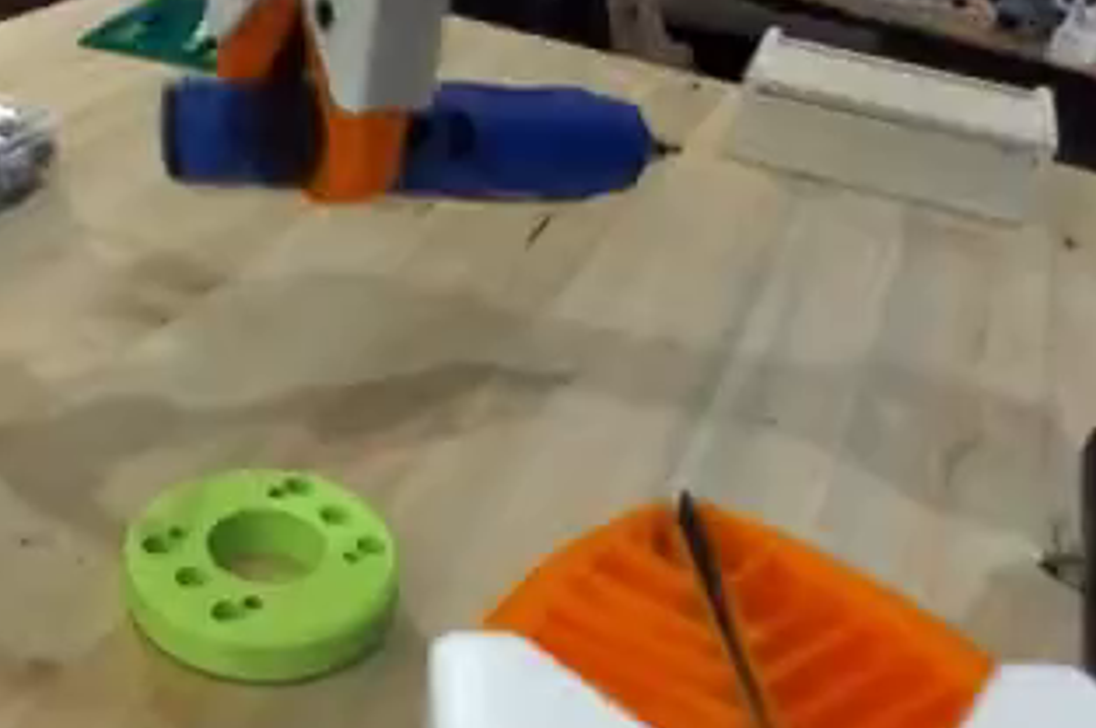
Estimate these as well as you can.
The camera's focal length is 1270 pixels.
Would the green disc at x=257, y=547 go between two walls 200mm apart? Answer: Yes
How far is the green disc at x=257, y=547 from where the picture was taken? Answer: Around 18.8in.
